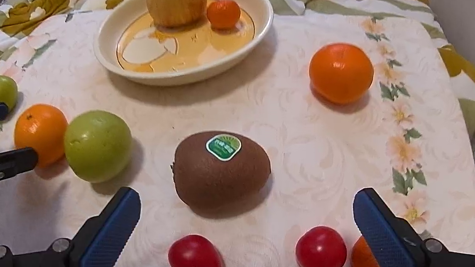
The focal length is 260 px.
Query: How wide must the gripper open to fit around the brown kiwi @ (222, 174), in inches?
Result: 2.5 in.
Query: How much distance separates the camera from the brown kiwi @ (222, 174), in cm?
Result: 14.6 cm.
